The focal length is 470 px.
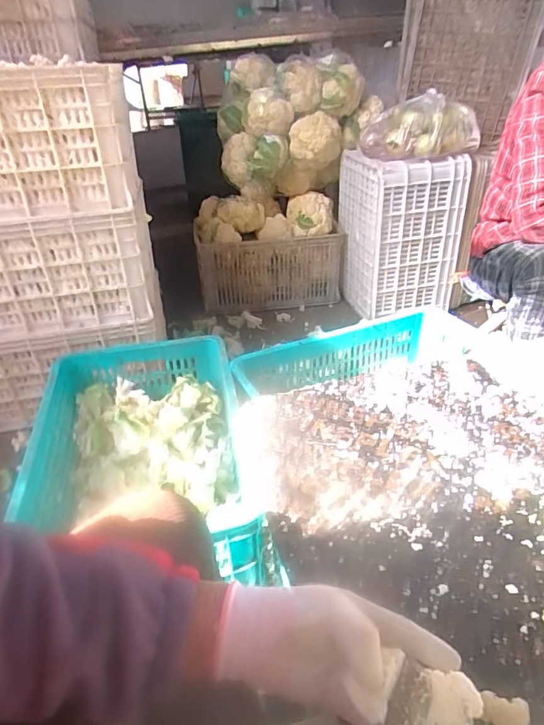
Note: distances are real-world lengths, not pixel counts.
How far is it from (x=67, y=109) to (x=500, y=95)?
136.7cm

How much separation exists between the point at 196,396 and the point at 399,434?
557 millimetres

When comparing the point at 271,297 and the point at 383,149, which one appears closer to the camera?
the point at 383,149

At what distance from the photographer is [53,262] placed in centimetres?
102.4

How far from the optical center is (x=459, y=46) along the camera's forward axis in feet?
4.75

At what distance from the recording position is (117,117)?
935 millimetres

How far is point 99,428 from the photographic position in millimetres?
1001

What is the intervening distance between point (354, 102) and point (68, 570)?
5.501 feet

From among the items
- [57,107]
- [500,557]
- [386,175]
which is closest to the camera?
[500,557]

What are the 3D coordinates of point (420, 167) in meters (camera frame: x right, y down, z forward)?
(0.448, -0.591, 1.436)

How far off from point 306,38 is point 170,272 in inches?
41.59

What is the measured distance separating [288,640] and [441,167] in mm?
1454

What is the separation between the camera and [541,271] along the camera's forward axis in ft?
2.94

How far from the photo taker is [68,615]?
288mm

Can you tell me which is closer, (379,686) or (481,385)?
(379,686)

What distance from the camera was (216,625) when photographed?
1.047 feet

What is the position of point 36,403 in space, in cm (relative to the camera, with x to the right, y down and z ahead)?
(-59.9, 10.3, 120.5)

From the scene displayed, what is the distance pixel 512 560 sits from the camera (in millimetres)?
468

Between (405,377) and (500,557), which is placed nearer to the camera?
(500,557)

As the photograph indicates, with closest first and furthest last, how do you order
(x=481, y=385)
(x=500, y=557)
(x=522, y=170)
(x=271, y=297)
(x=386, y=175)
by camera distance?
(x=500, y=557) < (x=522, y=170) < (x=481, y=385) < (x=386, y=175) < (x=271, y=297)

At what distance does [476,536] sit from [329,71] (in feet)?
5.04

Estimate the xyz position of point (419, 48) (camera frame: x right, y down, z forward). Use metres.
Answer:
(0.447, -0.953, 1.438)

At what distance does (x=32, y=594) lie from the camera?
0.29 m
